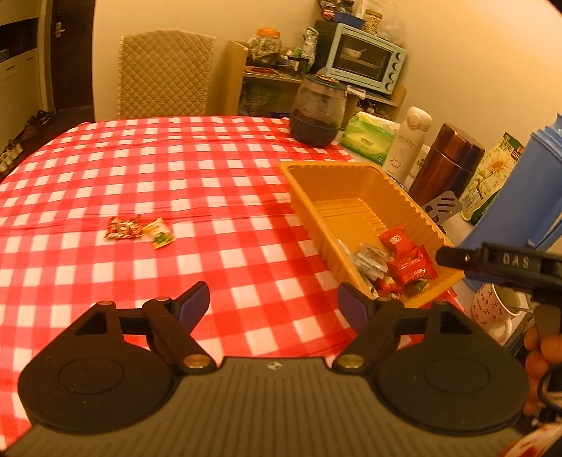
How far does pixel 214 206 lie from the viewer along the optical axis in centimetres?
38.2

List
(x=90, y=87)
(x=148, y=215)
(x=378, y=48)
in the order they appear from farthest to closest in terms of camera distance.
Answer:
(x=90, y=87), (x=378, y=48), (x=148, y=215)

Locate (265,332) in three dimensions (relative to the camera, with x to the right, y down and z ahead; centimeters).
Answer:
(-0.9, 11.6, 25.9)

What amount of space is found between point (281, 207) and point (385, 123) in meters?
0.425

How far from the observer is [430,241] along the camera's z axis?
36.3 centimetres

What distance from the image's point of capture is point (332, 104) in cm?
54.4

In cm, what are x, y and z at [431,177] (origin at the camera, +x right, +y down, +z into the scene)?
(32.6, -9.2, 46.6)

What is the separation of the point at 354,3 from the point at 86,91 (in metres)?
2.746

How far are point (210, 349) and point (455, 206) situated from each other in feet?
1.495

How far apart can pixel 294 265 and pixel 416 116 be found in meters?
0.416

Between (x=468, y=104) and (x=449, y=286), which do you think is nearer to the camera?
(x=449, y=286)

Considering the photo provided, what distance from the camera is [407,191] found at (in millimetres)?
579

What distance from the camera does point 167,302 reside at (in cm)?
10.1

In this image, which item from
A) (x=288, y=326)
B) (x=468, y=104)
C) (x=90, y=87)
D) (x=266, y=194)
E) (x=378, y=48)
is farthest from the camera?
(x=90, y=87)

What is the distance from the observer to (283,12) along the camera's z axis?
105.8 centimetres

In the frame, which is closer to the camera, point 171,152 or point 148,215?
point 148,215

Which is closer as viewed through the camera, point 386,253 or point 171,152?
point 386,253

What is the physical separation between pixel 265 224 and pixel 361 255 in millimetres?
142

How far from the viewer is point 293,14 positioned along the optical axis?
107.8 cm

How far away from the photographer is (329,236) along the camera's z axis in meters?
0.293

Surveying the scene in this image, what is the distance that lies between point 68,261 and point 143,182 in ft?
0.606

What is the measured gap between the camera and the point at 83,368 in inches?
1.82

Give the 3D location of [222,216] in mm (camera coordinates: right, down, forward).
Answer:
(-74, -8, 369)
